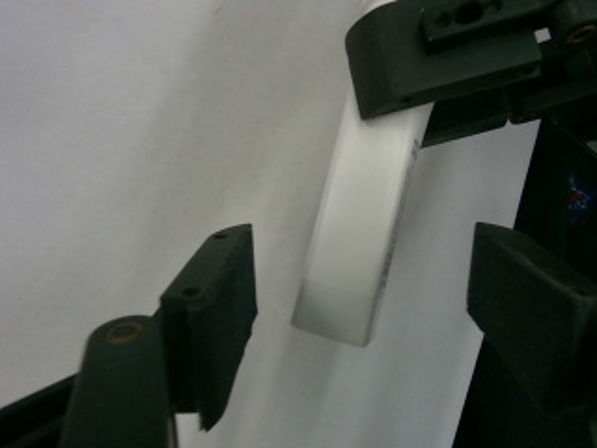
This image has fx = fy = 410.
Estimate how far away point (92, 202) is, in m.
0.154
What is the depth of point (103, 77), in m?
0.161
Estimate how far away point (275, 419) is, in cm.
16.7
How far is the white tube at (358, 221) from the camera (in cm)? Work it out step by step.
True span: about 5.4 cm
Edge pixels: (330, 336), (385, 117)
Apparent span = sqrt((385 - 330)^2 + (336 - 117)^2) = 226 px
Distance = focal length * true span / apparent span = 410 * 5.4 / 226 = 9.8 cm
